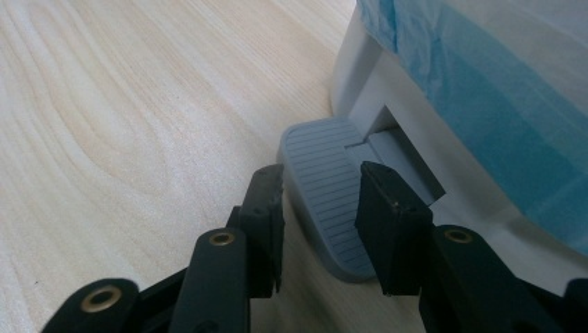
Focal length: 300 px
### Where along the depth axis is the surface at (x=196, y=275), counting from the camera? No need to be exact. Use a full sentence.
The camera is separated from the surface at (x=196, y=275) by 6 cm.

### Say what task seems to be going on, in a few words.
Pressing or gripping a bin's pedal.

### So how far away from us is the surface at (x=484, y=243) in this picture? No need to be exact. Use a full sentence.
From the viewpoint of this photo, the surface at (x=484, y=243) is 6 cm away.

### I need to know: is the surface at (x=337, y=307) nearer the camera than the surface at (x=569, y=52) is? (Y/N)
N

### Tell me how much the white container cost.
Can't tell from a photo.

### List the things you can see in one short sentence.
A grey ribbed pedal on a white bin-like container with a blue plastic liner, a light wood-grain surface, and black gripper fingers.

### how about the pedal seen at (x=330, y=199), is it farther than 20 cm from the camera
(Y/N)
N

